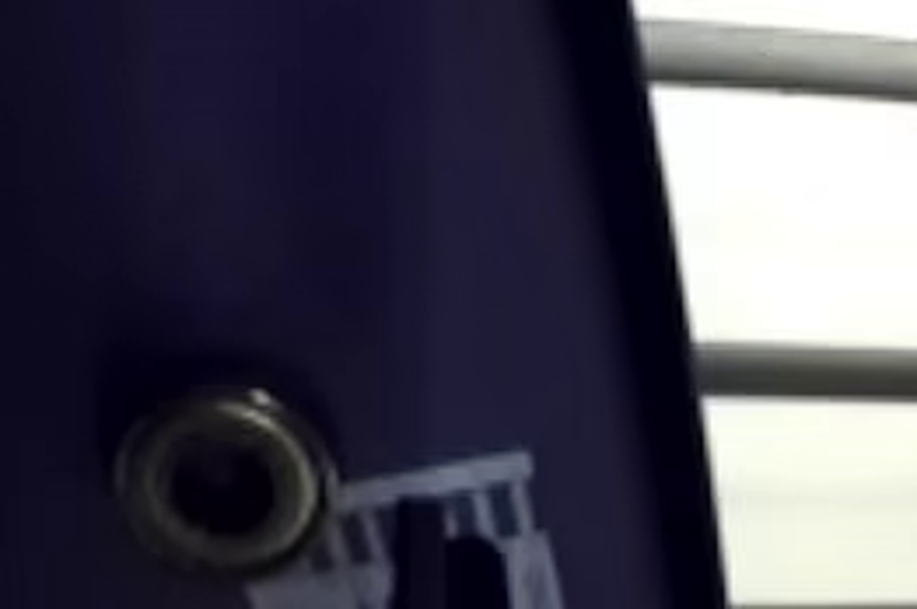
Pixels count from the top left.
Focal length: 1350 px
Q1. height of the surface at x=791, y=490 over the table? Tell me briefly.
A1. It's 0 mm up.

